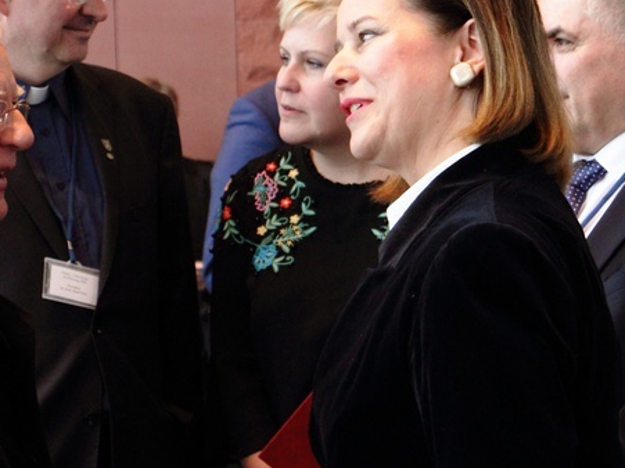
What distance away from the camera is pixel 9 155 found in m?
2.14

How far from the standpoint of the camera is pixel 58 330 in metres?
2.77

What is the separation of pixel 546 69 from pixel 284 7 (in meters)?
1.27

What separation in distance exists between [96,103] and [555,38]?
3.60 feet

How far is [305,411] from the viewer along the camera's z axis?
6.95ft

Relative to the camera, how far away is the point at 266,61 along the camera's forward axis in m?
5.79

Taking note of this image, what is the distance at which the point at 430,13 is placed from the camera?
1845 mm

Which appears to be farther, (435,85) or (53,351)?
(53,351)

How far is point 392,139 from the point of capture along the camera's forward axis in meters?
1.84

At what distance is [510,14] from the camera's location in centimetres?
181

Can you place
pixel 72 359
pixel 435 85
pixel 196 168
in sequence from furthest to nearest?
pixel 196 168 → pixel 72 359 → pixel 435 85

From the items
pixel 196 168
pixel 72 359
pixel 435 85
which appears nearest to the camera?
pixel 435 85

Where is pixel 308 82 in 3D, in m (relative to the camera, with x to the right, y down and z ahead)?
(-0.01, -0.36, 2.95)

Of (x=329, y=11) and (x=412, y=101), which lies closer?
(x=412, y=101)

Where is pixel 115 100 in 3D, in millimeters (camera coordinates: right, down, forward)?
(-489, -333, 3076)

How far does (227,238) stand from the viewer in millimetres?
3001

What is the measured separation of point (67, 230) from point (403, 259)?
133cm

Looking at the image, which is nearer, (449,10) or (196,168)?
(449,10)

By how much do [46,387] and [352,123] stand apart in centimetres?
117

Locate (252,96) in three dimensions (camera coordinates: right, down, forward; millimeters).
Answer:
(-180, -417, 3760)

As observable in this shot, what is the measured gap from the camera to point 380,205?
9.57ft

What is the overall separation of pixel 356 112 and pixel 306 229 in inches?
41.7

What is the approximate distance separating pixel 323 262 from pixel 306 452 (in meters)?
0.76
